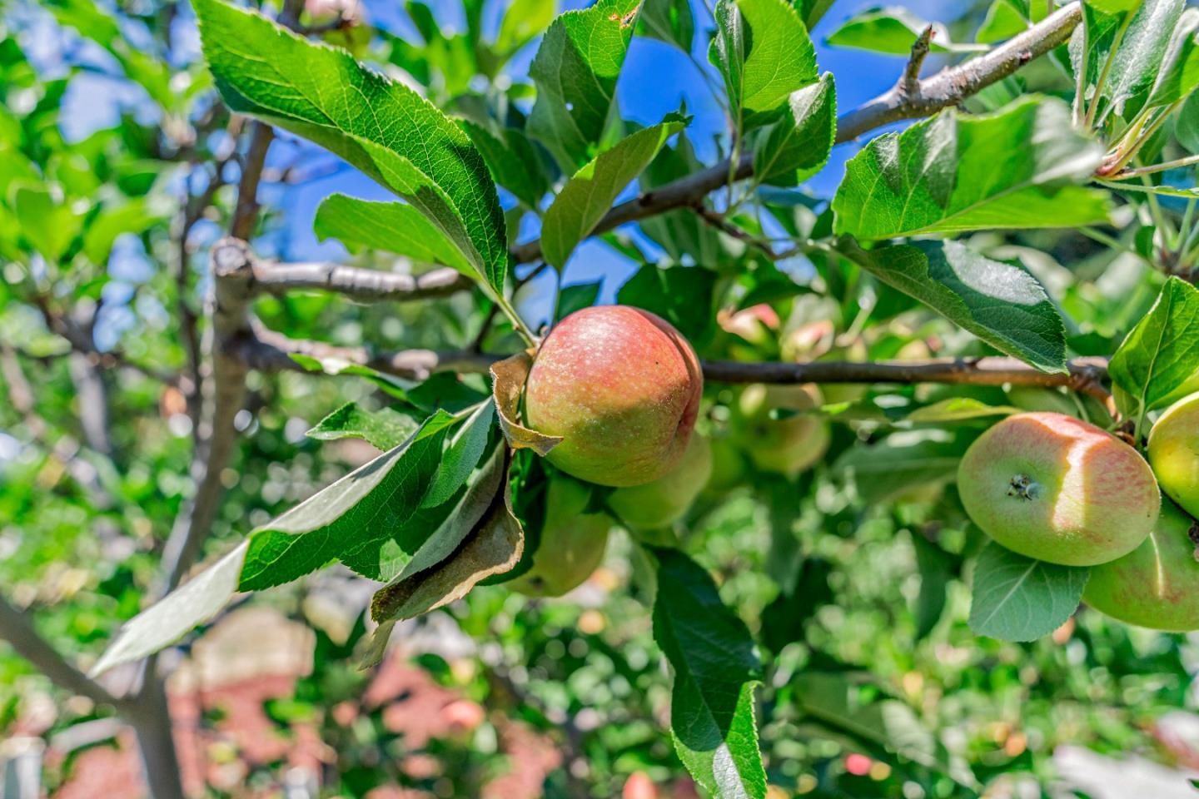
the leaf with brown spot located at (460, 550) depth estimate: 12.4 inches
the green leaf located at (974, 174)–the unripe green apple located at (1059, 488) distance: 5.4 inches
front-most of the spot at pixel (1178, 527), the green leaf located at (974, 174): the green leaf located at (974, 174)
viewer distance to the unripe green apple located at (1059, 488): 14.1 inches
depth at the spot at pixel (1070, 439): 14.5 inches
